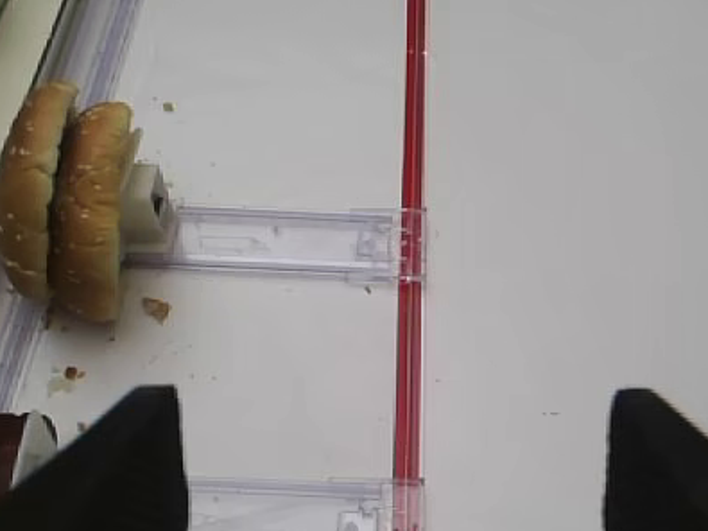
Between point (359, 13) and point (285, 318), the one that comes first in depth is point (285, 318).
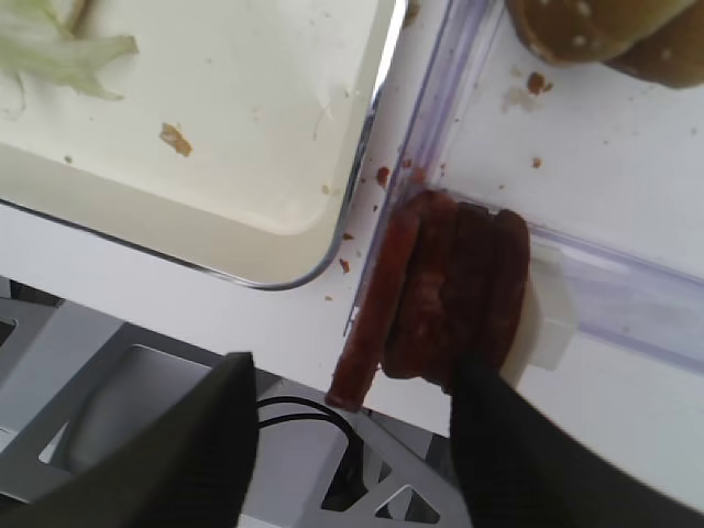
Between point (538, 468) and point (474, 99), the one that comes first in depth is point (538, 468).
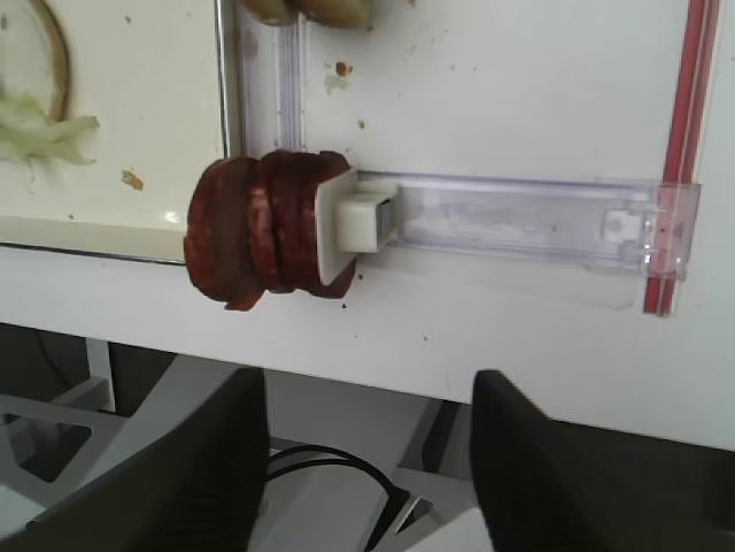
Between point (649, 522) and point (534, 123), the one that comes first in depth is point (649, 522).
